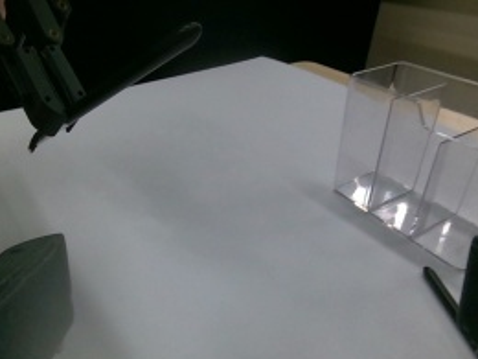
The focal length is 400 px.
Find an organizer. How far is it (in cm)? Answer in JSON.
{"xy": [451, 142], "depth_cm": 24.1}
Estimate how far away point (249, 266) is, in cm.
28.0
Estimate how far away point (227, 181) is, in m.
0.368
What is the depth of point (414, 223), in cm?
28.5
